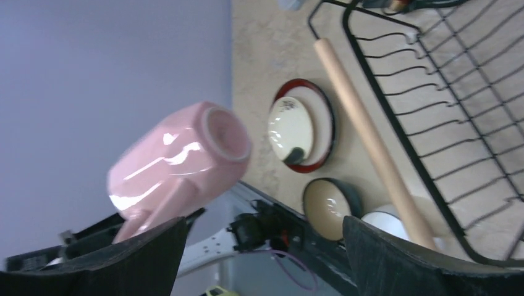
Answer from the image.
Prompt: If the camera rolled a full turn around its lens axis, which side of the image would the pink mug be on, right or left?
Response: Left

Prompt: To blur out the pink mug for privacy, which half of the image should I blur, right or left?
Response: Left

